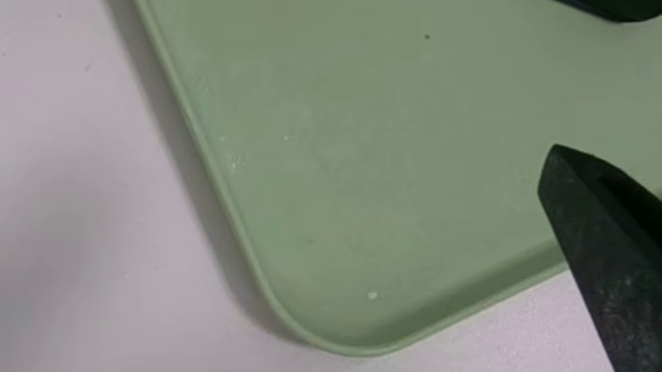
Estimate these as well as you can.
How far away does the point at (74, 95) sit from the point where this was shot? Depth: 241 mm.
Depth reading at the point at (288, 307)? Maybe 250 mm.
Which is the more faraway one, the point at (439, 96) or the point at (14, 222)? Looks like the point at (439, 96).
